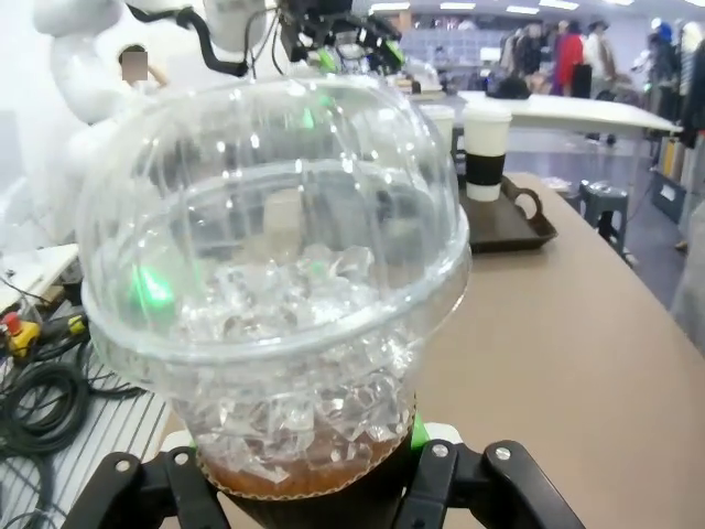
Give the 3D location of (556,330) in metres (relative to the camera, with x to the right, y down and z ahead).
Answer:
(0.229, 0.061, 0.407)

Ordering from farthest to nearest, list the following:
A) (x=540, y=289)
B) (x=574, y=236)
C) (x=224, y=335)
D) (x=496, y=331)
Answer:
(x=574, y=236)
(x=540, y=289)
(x=496, y=331)
(x=224, y=335)

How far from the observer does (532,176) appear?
81.8 centimetres

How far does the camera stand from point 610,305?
1.405ft

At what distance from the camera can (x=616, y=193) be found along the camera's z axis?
1.899 metres

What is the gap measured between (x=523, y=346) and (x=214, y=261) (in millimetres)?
388

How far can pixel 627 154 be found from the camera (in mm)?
3819

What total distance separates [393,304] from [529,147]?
469.9 centimetres

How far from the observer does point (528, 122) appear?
1.624 meters

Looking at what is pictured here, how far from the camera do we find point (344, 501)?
0.090m

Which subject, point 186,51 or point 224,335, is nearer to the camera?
point 224,335

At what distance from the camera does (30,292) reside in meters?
0.708

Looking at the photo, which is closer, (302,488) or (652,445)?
(302,488)

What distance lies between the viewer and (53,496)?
1.281 ft

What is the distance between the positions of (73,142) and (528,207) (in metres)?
0.822

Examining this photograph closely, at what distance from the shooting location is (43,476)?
0.413 metres

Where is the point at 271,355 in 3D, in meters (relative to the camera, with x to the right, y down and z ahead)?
(-0.015, 0.014, 0.070)

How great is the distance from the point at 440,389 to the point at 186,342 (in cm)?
32.6

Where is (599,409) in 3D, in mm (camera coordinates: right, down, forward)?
(230, 125, 309)

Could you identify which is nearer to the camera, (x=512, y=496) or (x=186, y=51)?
(x=512, y=496)

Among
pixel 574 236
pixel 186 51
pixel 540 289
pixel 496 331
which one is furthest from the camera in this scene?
pixel 186 51

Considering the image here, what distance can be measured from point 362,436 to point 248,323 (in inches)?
1.51

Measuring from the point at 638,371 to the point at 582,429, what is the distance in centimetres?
10.9
